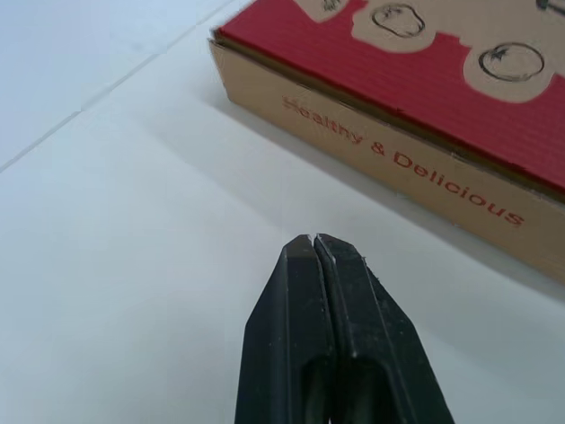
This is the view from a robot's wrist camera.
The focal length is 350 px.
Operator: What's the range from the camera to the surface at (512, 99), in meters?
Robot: Its depth is about 0.121 m.
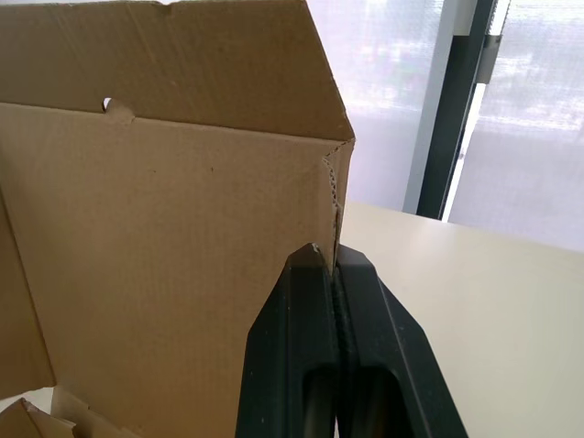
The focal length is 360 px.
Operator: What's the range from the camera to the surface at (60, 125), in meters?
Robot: Its depth is about 0.140 m.
